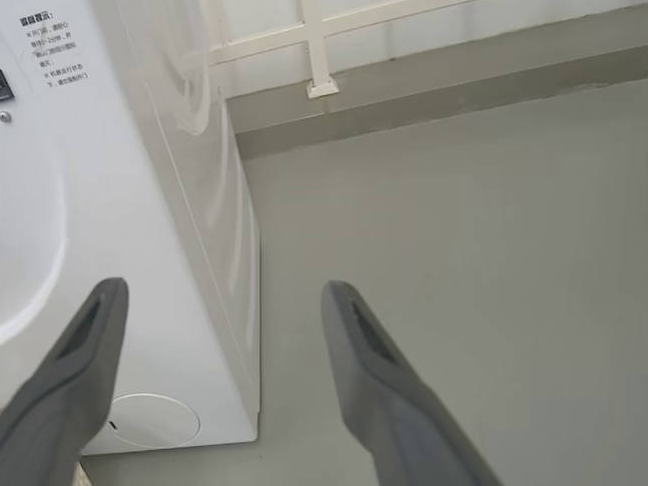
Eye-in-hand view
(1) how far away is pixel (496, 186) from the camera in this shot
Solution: Around 35.0 in.
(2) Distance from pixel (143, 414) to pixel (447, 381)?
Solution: Looks like 13.2 in.
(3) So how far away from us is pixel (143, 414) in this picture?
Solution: Pixel (143, 414) sits about 19.4 in away.
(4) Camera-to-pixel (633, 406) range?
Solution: The camera is 21.8 in from pixel (633, 406).
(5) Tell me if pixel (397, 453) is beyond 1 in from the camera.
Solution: yes
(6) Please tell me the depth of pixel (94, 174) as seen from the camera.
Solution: Roughly 12.8 in from the viewpoint.
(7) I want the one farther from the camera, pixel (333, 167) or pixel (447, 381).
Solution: That's pixel (333, 167).
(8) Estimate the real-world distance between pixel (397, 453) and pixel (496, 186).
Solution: About 34.1 in.
